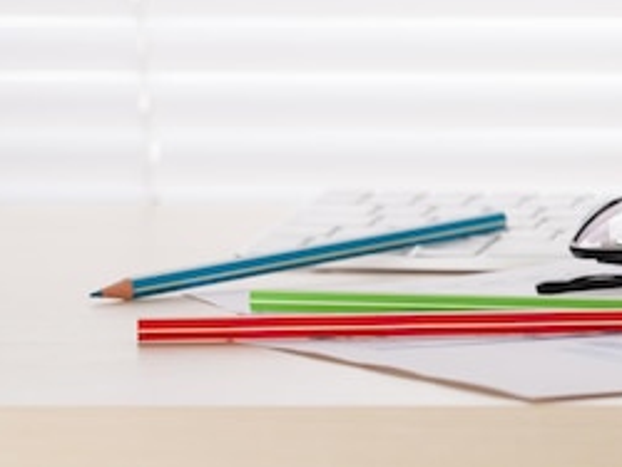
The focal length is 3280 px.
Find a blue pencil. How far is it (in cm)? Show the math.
Location: (297, 257)
Edge pixels: (93, 296), (501, 222)
Size in the image = √((501 − 93)² + (296 − 222)²) = 415 px
True size ≈ 13.2 cm
Depth = focal length × true size ÷ size in the image = 3280 × 13.2 ÷ 415 = 104.3 cm
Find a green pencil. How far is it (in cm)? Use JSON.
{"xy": [498, 301], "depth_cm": 99.1}
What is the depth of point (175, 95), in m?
1.492
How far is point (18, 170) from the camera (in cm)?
150.2
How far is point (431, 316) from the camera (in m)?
0.976
